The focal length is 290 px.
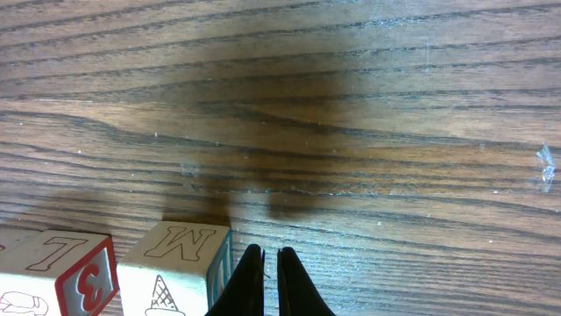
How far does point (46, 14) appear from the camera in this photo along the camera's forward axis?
0.330 ft

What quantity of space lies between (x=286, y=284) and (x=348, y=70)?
68 millimetres

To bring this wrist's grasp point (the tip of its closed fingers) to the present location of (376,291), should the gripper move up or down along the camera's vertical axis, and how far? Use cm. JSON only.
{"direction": "down", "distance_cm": 2.1}

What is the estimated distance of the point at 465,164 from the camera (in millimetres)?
98

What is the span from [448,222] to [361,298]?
4.7 centimetres

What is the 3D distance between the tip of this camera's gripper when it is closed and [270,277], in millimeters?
30

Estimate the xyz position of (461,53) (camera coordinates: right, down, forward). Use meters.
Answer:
(0.058, -0.032, 0.089)

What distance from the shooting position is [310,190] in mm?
107

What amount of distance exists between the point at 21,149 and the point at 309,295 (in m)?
0.130

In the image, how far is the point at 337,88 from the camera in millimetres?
96

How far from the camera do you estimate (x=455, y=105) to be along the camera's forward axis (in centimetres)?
9.3

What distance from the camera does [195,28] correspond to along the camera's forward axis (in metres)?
0.096

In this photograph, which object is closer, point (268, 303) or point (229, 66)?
point (229, 66)

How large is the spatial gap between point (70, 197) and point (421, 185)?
142 mm

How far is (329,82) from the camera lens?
0.096 m

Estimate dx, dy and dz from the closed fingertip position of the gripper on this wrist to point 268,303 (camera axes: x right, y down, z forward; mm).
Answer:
(-4, 29, 28)

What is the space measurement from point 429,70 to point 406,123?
1.8 cm

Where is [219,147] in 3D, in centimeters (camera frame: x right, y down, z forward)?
(-2.2, -0.4, 10.7)

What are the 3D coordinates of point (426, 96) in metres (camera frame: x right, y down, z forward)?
(0.049, -0.020, 0.094)

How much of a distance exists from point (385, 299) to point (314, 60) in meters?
0.099

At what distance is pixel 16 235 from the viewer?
12.5 cm

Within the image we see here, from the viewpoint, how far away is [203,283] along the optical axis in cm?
8.8

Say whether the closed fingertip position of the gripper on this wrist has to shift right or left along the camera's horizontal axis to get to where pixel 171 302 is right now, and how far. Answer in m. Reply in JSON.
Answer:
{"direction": "left", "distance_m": 0.034}

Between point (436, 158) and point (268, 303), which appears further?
point (268, 303)
